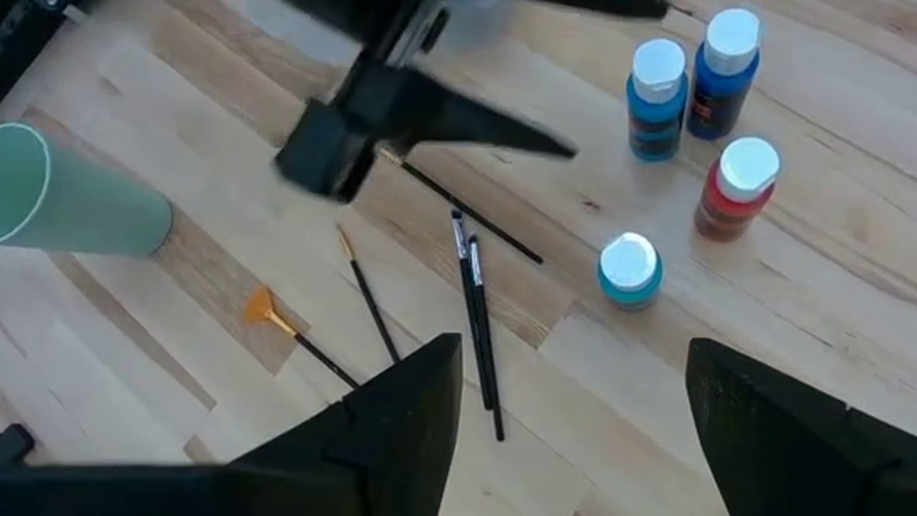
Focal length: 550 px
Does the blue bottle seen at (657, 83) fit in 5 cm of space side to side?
Yes
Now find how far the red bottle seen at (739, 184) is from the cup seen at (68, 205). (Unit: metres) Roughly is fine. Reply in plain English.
Straight-line distance, the cup seen at (68, 205) to the red bottle seen at (739, 184): 0.42 m.
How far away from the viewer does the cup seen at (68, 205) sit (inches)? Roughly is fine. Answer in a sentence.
The distance from the camera to the cup seen at (68, 205) is 14 in.
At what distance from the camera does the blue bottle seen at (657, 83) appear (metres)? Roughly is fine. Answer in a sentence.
The estimated depth of the blue bottle seen at (657, 83) from the camera is 0.28 m.
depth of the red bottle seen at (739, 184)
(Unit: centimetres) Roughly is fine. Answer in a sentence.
The red bottle seen at (739, 184) lies at roughly 26 cm from the camera.
